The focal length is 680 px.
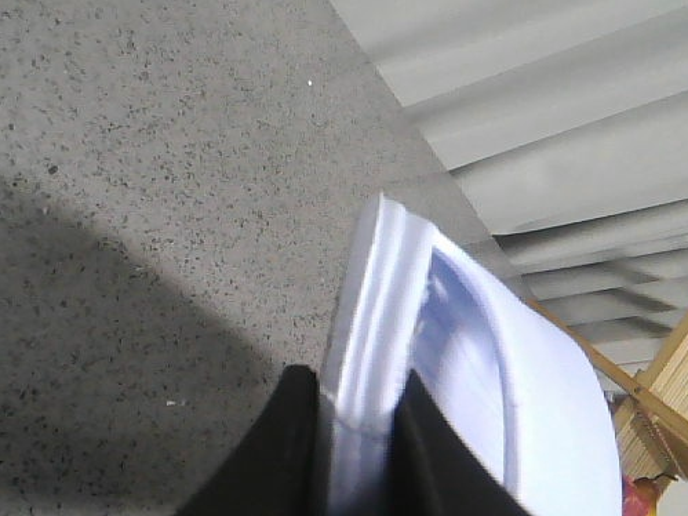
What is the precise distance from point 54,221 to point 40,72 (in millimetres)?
63

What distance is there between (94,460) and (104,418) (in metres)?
0.02

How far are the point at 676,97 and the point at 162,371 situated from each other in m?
0.62

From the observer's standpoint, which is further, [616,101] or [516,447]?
[616,101]

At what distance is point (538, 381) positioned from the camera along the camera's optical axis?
14.9 centimetres

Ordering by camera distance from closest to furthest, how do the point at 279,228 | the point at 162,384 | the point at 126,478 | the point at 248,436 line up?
the point at 248,436
the point at 126,478
the point at 162,384
the point at 279,228

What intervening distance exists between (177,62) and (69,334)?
0.537ft

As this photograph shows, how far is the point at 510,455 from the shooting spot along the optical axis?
138mm

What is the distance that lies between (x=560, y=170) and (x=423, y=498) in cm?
77.1

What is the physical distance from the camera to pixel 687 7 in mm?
583

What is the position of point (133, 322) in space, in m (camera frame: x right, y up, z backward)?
(-0.092, -0.028, -0.300)

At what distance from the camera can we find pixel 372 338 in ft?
0.34

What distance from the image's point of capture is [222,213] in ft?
1.22

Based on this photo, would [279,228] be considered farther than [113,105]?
Yes

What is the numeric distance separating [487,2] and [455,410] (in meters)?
0.51

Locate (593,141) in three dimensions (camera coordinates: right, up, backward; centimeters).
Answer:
(28.2, 13.2, -76.3)

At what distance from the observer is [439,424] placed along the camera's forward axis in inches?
3.70

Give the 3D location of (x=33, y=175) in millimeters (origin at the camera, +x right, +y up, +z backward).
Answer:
(-121, 32, -268)

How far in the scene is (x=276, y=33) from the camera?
0.47 m

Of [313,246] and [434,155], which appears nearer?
[313,246]

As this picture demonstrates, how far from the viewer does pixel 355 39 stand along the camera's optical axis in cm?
60.3

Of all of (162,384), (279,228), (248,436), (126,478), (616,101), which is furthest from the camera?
(616,101)

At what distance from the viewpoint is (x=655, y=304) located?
1137 mm
